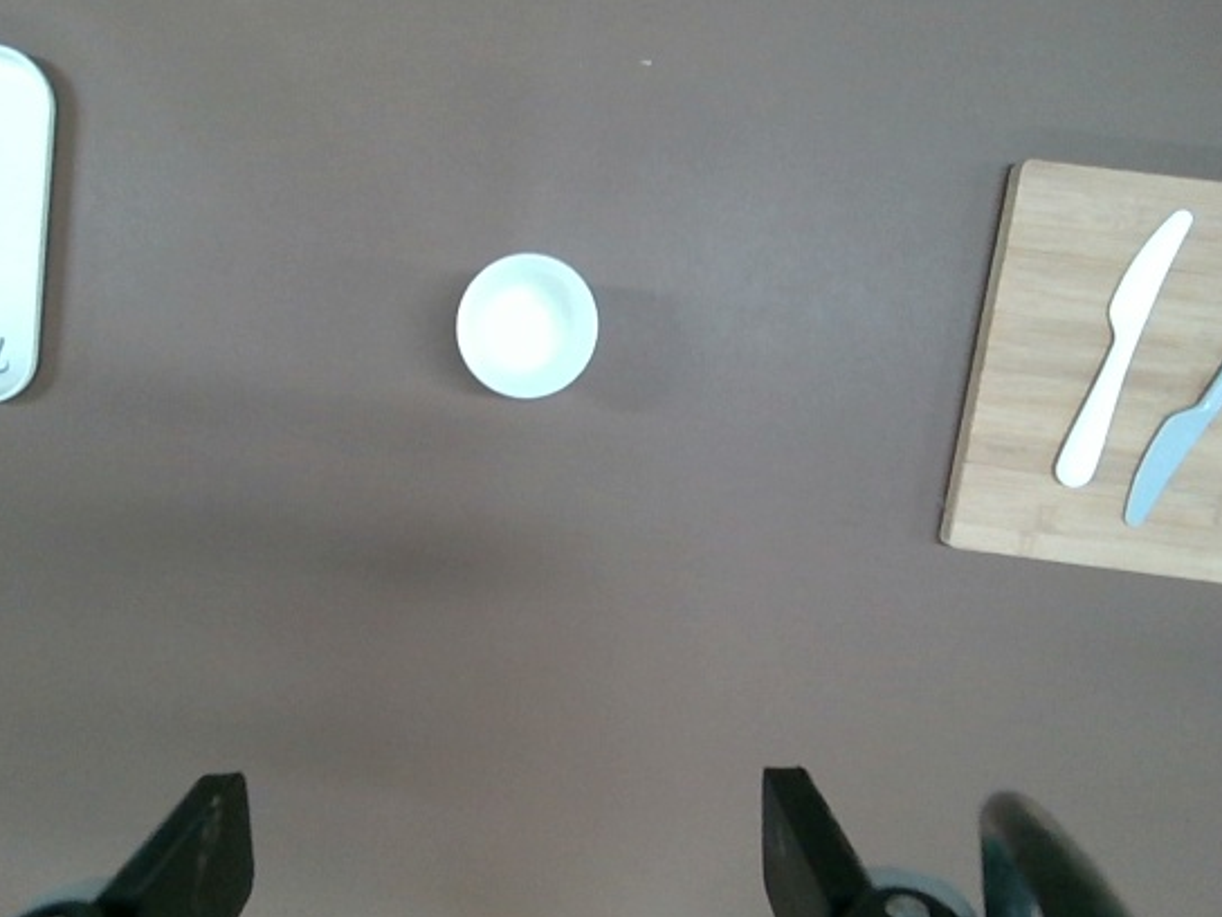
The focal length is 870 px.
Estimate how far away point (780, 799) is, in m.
0.14
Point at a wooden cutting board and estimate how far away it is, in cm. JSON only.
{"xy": [1074, 221], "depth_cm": 51.7}
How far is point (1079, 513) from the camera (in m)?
0.54
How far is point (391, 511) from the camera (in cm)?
57.2
